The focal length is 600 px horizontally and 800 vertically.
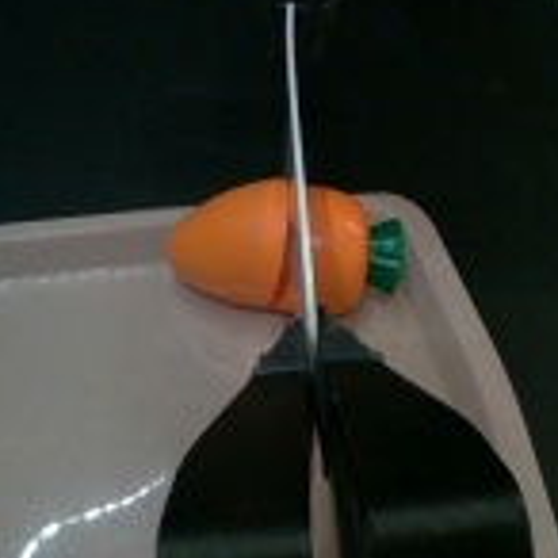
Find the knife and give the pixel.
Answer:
[300,147]

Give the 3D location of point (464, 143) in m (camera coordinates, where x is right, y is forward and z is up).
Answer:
(0.091, 0.289, 0.050)

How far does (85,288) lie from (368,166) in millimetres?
130

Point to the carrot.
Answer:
[277, 238]

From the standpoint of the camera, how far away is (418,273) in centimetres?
22.8

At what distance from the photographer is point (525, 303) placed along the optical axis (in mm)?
240

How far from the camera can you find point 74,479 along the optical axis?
0.188 meters

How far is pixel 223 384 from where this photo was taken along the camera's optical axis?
0.685ft

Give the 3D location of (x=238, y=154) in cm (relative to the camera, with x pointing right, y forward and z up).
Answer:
(-1.8, 27.0, 4.2)

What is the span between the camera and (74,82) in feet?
0.936

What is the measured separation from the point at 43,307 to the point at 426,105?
0.194 m

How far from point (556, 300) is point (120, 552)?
18.1cm

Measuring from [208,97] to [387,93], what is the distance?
0.091 meters

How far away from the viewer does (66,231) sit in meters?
0.222

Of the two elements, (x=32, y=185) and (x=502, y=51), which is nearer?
(x=32, y=185)

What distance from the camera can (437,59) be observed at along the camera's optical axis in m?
0.324

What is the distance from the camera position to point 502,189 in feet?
0.900

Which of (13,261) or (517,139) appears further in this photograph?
(517,139)
